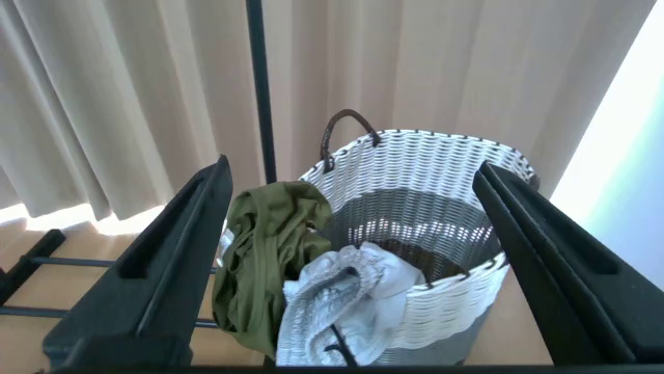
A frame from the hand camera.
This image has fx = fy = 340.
At what distance from the camera does the surface at <35, 113> appear?

Around 79.5 cm.

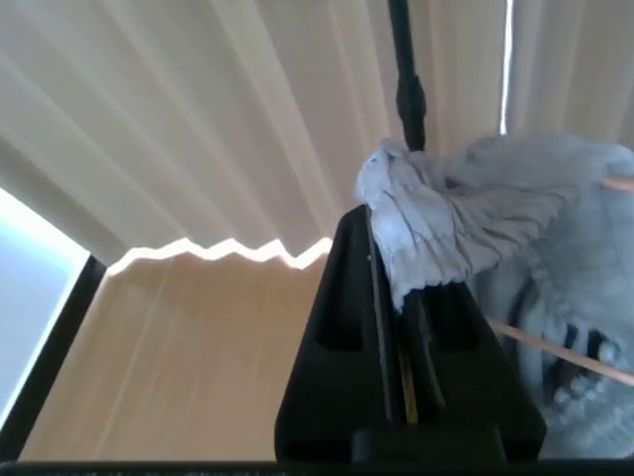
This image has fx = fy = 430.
At what distance from the camera does the surface at <301, 218> appear?

Around 120.1 cm.

